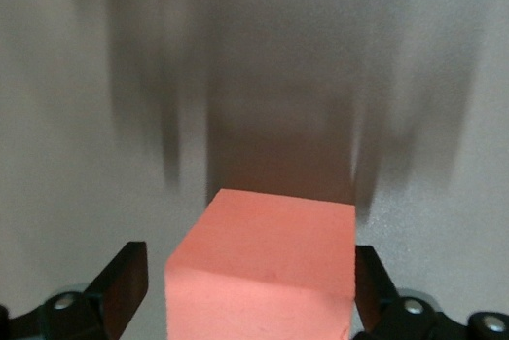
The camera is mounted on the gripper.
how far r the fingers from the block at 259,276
49 mm
